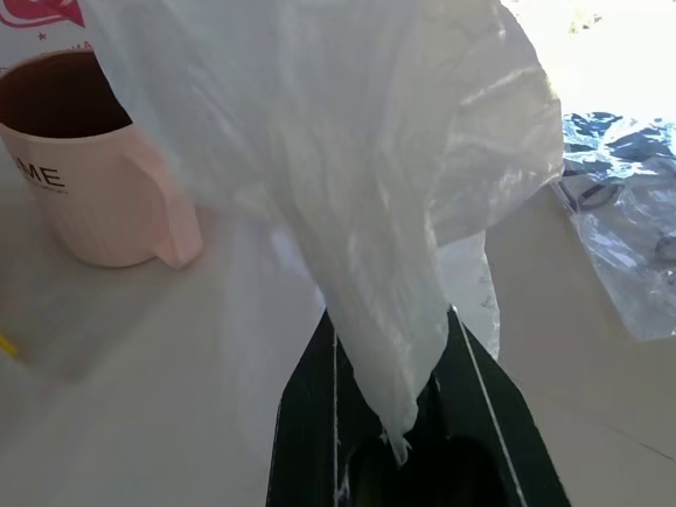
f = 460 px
- What margin of depth does pixel (608,125) have over the pink mug @ (91,167)?
- about 18.2 centimetres
- If you stretched a string from the pink mug @ (91,167) straight to pixel (594,277), how long would it be?
- about 29.9 centimetres
- Say which is nearer to the lens: pixel (594,277) or pixel (507,76).
- pixel (507,76)
- How much deeper does pixel (657,325) sit in the image than pixel (40,404)?
- about 6.8 centimetres
- Determine the distance from pixel (40,404) to pixel (608,125).
- about 43.6 centimetres
